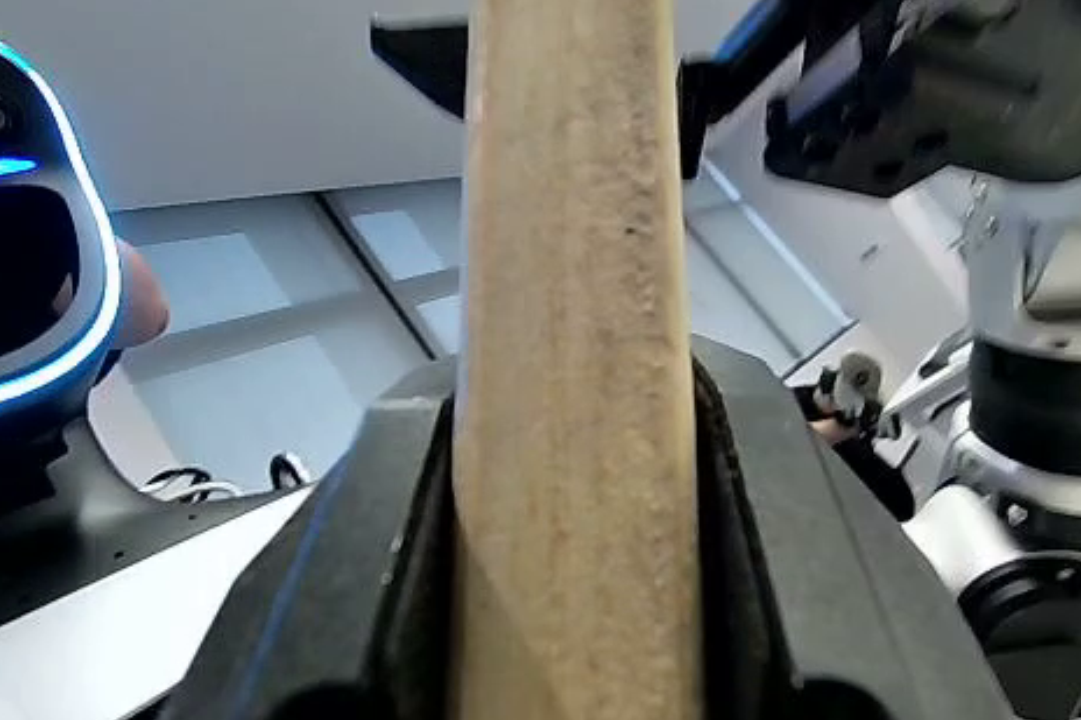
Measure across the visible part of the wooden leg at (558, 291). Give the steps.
Real size: about 2.2 cm
Edges: (467, 291), (683, 291)
Size in pixels = 683 - 467 = 216 px
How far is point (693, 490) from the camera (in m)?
0.066
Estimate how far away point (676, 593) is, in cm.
6.3
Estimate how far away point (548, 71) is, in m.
0.078
